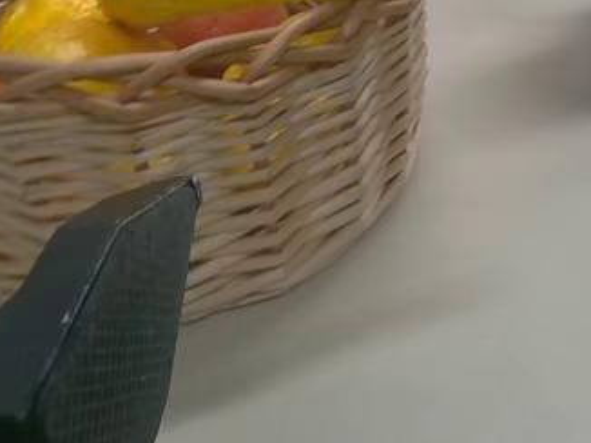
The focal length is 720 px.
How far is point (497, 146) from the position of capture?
29.7 centimetres

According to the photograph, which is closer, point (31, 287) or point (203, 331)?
point (31, 287)

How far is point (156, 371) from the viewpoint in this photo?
8.6 cm

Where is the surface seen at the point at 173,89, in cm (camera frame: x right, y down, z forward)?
(-3.1, -3.4, 18.7)

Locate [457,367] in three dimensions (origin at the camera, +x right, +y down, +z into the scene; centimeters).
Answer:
(5.0, 4.5, 22.4)

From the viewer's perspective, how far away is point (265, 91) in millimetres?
192

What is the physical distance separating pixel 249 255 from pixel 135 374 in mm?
153

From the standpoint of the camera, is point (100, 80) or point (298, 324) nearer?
point (100, 80)

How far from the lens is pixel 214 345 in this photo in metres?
0.238

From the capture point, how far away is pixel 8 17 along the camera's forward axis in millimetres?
255

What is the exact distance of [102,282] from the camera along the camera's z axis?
0.071 meters

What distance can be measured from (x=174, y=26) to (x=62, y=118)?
6.5cm

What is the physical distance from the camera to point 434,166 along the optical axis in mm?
291

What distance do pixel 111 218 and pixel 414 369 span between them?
16.2 centimetres

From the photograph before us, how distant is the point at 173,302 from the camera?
0.093 m

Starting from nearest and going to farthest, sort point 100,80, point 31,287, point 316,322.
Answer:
point 31,287 < point 100,80 < point 316,322

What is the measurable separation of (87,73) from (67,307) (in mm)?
119

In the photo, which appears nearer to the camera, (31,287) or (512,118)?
(31,287)

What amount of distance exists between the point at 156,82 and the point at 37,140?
0.033 metres

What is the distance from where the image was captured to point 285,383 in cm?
22.5

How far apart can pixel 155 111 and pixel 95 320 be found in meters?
0.125

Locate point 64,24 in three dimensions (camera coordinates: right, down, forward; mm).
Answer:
(-75, -64, 234)

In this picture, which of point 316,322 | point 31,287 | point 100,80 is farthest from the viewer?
point 316,322
